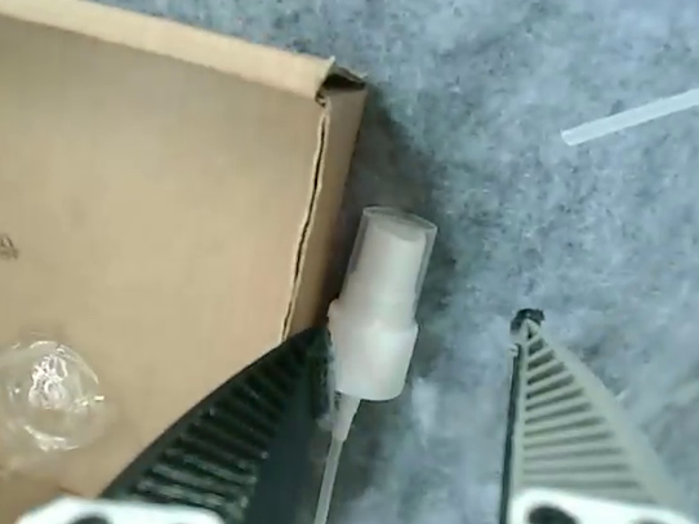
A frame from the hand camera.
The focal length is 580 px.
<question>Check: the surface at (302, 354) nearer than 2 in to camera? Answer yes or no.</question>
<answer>no</answer>
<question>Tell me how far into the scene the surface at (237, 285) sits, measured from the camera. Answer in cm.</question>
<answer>15.6 cm</answer>
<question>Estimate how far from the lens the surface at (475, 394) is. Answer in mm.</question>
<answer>153 mm</answer>
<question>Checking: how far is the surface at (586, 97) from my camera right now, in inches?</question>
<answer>4.9 in</answer>
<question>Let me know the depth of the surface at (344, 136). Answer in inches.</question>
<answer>4.8 in</answer>
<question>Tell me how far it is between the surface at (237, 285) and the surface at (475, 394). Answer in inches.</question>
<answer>2.7 in</answer>
